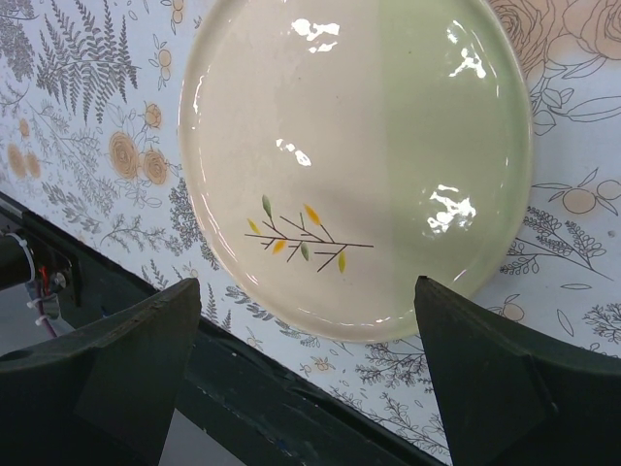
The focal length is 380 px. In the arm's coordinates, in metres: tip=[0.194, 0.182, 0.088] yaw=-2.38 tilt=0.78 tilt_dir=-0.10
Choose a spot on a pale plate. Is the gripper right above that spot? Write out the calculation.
Pale plate: at (354, 133)
Going straight down, the gripper lands at: (379, 239)
Gap right in the picture ≈ -0.018 m
Gap up in the picture ≈ 0.054 m
Picture right, in the arm's axes = (cos(yaw), sin(yaw)) = (cos(-2.38), sin(-2.38)) = (-0.724, -0.690)
Picture up, in the arm's axes = (-sin(yaw), cos(yaw)) = (0.690, -0.724)
Move = gap right * picture right + gap up * picture up = -0.018 * (-0.724, -0.690) + 0.054 * (0.690, -0.724) = (0.050, -0.027) m
Target = tip + move = (0.194, 0.182) + (0.050, -0.027) = (0.244, 0.155) m
Distance to move = sqrt(0.050^2 + (-0.027)^2) = 0.057 m
Lined up (within 0.02 m)? 0.057 >= 0.02, so no
